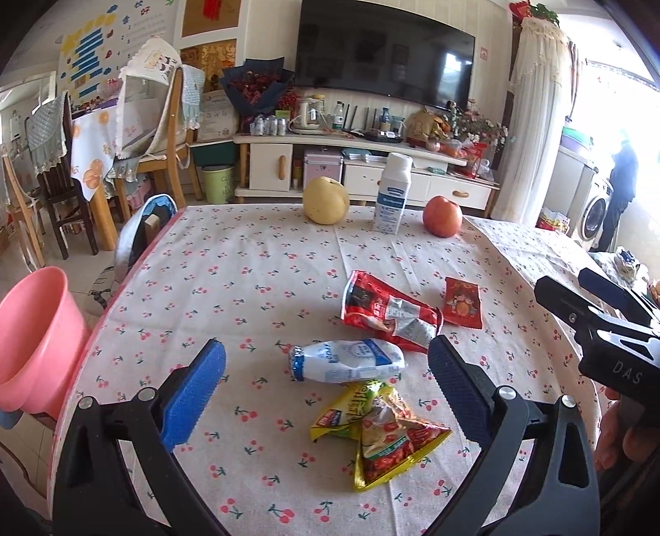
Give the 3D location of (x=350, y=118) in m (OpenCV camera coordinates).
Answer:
(0.164, -1.007, 1.475)

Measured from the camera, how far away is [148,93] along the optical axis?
0.906m

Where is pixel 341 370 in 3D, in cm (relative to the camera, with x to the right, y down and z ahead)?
(1.2, 7.6, 18.0)

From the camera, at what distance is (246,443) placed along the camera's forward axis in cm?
15.1

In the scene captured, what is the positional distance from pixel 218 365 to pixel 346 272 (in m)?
0.245

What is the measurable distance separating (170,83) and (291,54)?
77.7cm

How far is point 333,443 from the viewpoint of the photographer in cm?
15.9

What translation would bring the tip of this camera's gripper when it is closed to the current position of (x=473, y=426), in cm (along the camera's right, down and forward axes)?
(4.8, 1.6, -7.1)

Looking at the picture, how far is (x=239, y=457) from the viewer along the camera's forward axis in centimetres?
14.0

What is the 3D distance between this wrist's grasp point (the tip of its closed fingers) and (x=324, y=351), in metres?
0.083

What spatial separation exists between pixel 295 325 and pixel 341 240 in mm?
185

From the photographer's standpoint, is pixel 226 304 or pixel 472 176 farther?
pixel 472 176

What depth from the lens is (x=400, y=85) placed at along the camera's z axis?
1.290 metres

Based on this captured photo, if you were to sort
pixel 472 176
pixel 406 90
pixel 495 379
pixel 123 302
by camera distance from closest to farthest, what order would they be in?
pixel 495 379 → pixel 123 302 → pixel 406 90 → pixel 472 176

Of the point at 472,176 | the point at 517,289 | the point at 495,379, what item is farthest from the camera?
the point at 472,176

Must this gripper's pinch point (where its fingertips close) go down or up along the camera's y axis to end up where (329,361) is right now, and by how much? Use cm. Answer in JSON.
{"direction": "down", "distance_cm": 3.6}

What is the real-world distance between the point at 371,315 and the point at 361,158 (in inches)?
53.33

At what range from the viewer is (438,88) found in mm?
1283

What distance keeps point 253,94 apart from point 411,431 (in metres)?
1.516

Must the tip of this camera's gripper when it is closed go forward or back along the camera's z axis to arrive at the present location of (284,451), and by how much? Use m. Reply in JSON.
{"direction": "forward", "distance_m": 0.020}

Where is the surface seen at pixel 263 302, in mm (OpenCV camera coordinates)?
(-69, 37, 274)

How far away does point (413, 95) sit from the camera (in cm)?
132.8

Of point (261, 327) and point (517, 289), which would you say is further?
point (517, 289)

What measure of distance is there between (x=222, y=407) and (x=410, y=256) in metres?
0.324

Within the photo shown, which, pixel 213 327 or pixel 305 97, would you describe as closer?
pixel 213 327

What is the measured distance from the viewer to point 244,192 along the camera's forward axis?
1.424 meters

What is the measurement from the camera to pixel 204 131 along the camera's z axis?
1.271 metres
